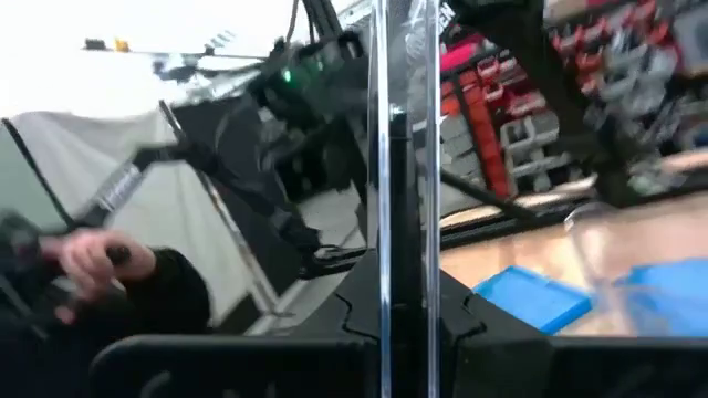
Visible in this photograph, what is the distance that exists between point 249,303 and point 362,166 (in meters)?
2.599

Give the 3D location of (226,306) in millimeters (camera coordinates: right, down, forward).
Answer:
(-889, 725, 2460)

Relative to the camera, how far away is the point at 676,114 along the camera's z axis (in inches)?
69.54

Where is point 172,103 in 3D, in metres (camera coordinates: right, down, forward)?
(-1.300, -0.692, 2.531)

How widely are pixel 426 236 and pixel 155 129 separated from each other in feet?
8.778

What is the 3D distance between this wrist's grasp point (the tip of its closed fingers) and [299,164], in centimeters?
20.3

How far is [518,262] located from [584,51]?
5.833 feet

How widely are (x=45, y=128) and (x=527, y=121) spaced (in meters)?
2.581

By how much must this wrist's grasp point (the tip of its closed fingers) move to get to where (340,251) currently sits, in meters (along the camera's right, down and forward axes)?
(-0.047, 0.099, 0.732)

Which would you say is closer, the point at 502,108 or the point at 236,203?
the point at 502,108

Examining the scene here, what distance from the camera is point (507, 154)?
2.270m

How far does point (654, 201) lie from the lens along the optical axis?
55.6 centimetres

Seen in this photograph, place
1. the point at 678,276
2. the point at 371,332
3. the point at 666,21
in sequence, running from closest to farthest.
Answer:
the point at 371,332 < the point at 678,276 < the point at 666,21

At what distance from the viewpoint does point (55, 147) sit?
5.959 feet

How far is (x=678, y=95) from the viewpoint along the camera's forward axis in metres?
1.749

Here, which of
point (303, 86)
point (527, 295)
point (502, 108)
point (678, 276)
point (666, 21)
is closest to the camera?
point (303, 86)

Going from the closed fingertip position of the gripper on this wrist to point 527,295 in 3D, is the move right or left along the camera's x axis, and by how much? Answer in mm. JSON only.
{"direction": "right", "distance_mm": 203}

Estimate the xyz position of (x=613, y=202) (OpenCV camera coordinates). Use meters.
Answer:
(0.416, 0.003, 0.577)

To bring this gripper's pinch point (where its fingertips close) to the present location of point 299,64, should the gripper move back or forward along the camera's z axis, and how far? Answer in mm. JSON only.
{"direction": "forward", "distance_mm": 162}

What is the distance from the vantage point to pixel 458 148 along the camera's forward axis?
261.3 cm

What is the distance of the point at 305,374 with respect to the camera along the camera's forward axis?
3.6 centimetres

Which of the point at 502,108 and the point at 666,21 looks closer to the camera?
the point at 666,21

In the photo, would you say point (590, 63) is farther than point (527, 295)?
Yes

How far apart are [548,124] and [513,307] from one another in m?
1.883

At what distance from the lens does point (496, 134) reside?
2294 millimetres

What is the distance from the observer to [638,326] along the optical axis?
0.346m

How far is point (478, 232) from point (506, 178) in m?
1.878
